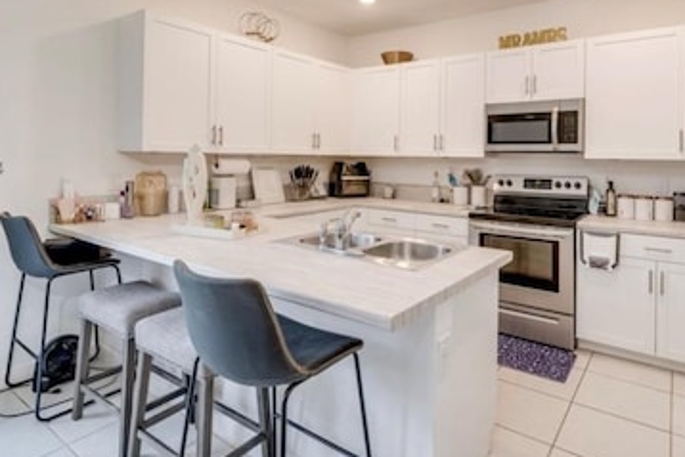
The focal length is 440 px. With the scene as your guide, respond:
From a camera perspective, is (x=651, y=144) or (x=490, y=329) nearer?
(x=490, y=329)

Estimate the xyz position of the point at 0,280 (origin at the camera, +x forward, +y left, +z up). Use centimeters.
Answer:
(270, 192, -26)

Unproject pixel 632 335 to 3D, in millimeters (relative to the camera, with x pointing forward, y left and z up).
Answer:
(2907, -1891, -666)

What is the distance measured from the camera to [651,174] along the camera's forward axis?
10.5ft

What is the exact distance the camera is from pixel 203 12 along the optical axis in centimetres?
338

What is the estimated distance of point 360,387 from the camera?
1.59 m

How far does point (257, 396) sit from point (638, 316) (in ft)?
7.96

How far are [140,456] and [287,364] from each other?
4.17 feet

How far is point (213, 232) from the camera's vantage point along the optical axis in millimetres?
2413

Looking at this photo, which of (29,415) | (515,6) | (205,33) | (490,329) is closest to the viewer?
(490,329)

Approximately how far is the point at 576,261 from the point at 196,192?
253cm

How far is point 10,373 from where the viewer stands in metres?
2.79

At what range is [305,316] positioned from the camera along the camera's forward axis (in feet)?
6.09

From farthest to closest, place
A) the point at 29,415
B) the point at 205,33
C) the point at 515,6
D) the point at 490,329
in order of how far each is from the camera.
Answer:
the point at 515,6 > the point at 205,33 > the point at 29,415 > the point at 490,329

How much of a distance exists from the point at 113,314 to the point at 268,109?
2.05 metres

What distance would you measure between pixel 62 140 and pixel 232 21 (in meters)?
1.64

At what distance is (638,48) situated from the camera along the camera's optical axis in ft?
9.43

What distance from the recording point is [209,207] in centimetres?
356

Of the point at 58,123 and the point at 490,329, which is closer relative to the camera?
the point at 490,329

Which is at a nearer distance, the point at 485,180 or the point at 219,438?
the point at 219,438

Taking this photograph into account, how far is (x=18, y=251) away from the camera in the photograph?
2.42 metres

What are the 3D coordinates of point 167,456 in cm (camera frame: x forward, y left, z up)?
(207, 73, -93)

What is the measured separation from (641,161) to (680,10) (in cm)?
114
